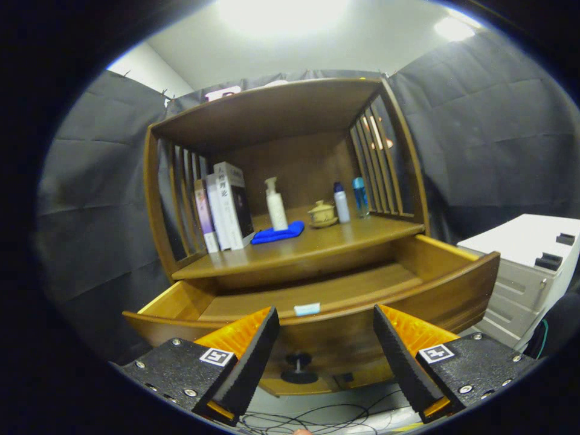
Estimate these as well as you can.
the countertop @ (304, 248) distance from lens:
39.1 centimeters
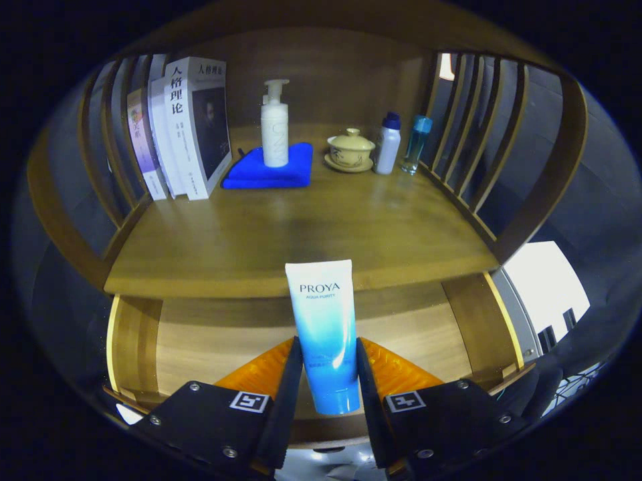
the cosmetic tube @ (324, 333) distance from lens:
11.4 centimeters
